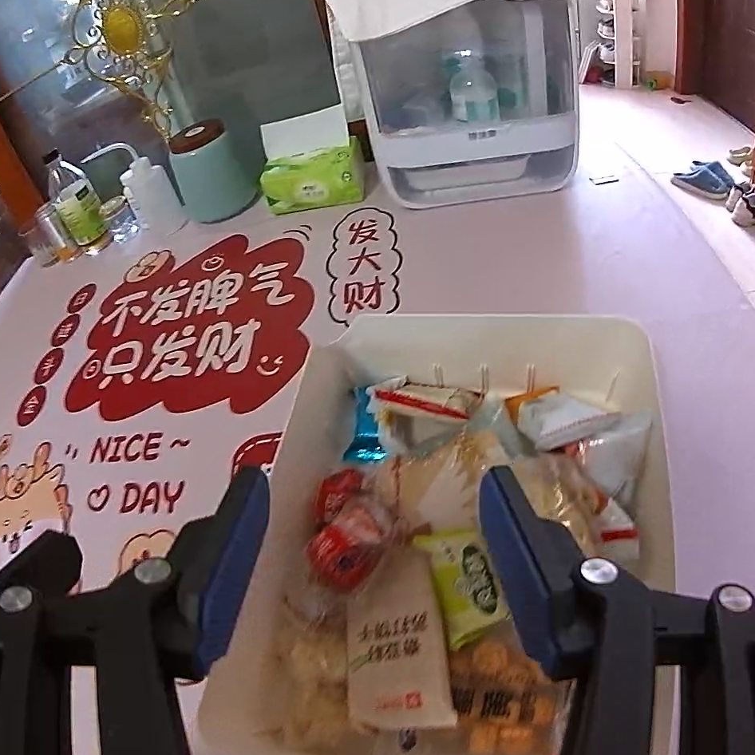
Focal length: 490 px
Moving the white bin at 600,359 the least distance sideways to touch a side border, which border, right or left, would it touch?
right
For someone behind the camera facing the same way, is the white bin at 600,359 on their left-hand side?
no
